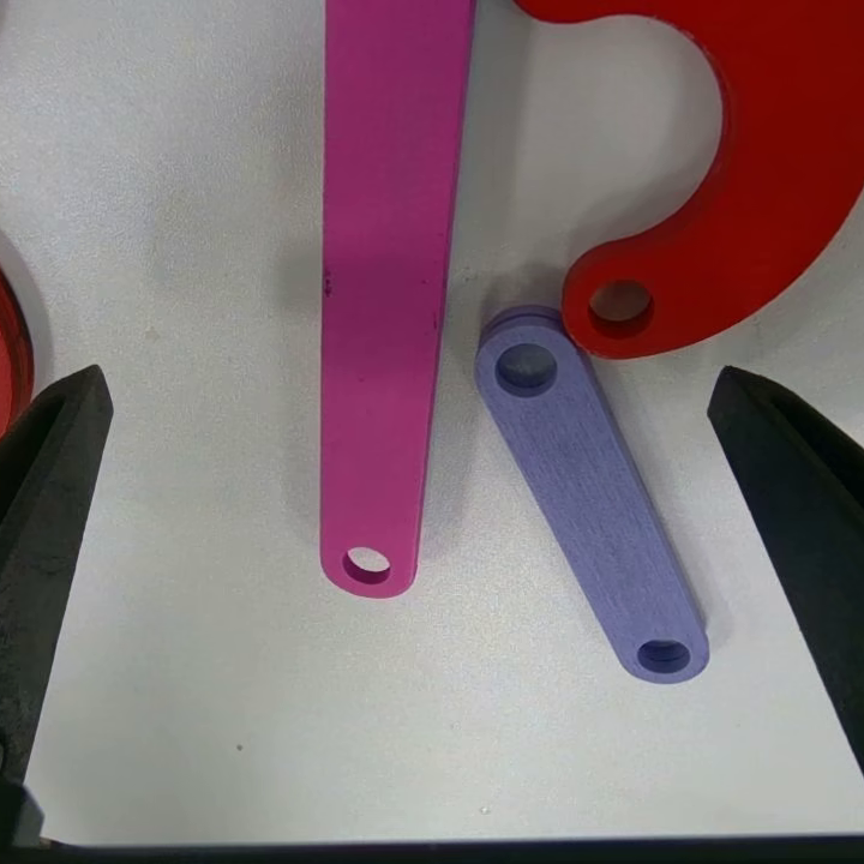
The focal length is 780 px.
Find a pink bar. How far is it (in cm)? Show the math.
Pixel: (384, 289)
Opposite edges: (323, 296), (446, 300)
Size in the image = √((446 − 323)² + (300 − 296)²) = 123 px
Physical size ≈ 2.0 cm
Distance from the camera = focal length × physical size ÷ size in the image = 780 × 2.0 ÷ 123 = 12.7 cm
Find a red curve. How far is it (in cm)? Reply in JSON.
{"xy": [751, 180], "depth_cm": 10.7}
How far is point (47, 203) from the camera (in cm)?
14.2
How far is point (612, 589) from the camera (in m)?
0.15
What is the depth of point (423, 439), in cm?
13.8
